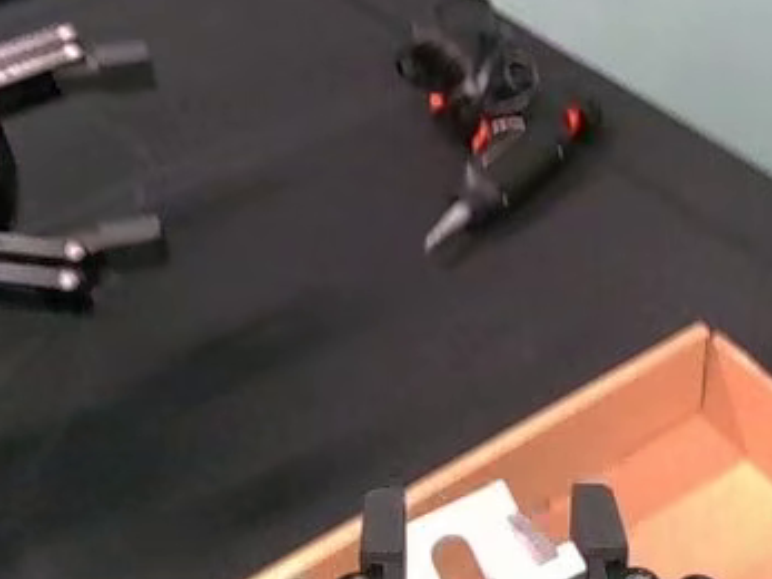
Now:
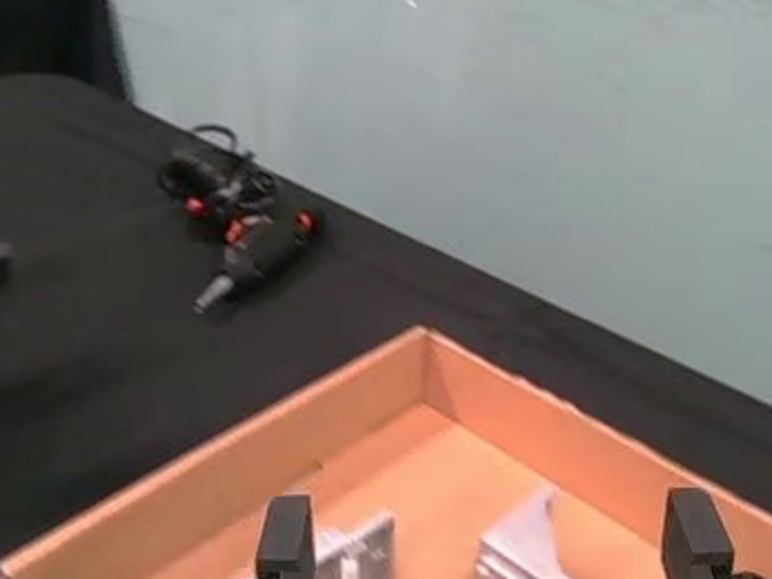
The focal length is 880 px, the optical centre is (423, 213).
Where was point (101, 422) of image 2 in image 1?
[299, 399]
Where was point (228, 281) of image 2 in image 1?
[465, 210]
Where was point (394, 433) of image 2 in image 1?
[653, 462]
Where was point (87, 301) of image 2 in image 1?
[309, 226]
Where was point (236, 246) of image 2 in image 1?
[479, 161]
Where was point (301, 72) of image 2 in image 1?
out of view
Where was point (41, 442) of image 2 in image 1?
[232, 420]
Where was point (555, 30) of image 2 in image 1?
out of view
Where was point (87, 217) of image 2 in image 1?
[326, 108]
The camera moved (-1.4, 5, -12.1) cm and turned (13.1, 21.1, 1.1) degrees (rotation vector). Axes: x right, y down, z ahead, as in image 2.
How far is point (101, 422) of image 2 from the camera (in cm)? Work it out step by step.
Match in image 1: (299, 399)
Lens distortion: small
Without the rotation = (299, 399) rotated by (-13.1, -21.1, -1.1) degrees = (-91, 677)
Shift in y = 677 - 422 = 255 px
Pixels from centre = 677 - 213 = 464 px
Depth = (focal length × move down - pixels from centre × move ahead) / shift = (880 × 5 - 464 × (-12.1)) / 255 = (4400 - (-5614.4)) / 255 = 10014.4 / 255 = 39.3 cm
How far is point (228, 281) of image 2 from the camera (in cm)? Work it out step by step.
Match in image 1: (465, 210)
Lens distortion: small
Without the rotation = (465, 210) rotated by (-13.1, -21.1, -1.1) degrees = (128, 425)
Shift in y = 425 - 281 = 144 px
Pixels from centre = 425 - 213 = 212 px
Depth = (focal length × move down - pixels from centre × move ahead) / shift = (880 × 5 - 212 × (-12.1)) / 144 = (4400 - (-2565.2)) / 144 = 6965.2 / 144 = 48.4 cm
